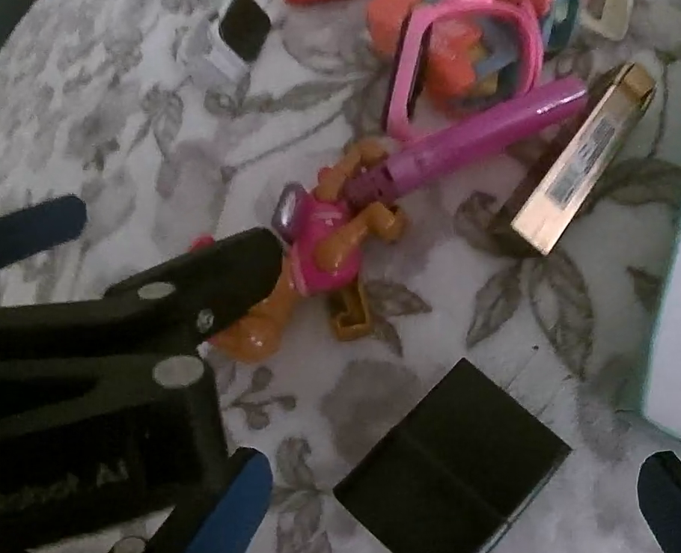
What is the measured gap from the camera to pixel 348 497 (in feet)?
0.356

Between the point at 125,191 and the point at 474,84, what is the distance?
0.176 metres

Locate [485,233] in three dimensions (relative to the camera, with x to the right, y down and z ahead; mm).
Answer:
(47, -14, 144)

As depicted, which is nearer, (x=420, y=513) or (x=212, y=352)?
(x=420, y=513)

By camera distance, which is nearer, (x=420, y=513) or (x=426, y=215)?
(x=420, y=513)

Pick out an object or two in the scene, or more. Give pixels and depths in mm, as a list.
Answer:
- gold-edged box (582, 163): 119 mm
- black box (451, 474): 101 mm
- purple pen (481, 133): 127 mm

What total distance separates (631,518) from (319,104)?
192 mm

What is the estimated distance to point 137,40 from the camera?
0.275 metres

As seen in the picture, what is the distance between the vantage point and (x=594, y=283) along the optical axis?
0.126 metres

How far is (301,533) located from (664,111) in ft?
0.657

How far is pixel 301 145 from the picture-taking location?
18.3 centimetres

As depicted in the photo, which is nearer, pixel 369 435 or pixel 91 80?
pixel 369 435

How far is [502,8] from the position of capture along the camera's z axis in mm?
129

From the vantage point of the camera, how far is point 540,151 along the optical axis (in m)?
0.145

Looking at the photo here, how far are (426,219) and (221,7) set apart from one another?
149 millimetres

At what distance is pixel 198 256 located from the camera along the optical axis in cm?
10.3

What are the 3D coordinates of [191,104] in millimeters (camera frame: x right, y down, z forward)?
(-81, -89, 221)

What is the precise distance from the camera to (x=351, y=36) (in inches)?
7.68
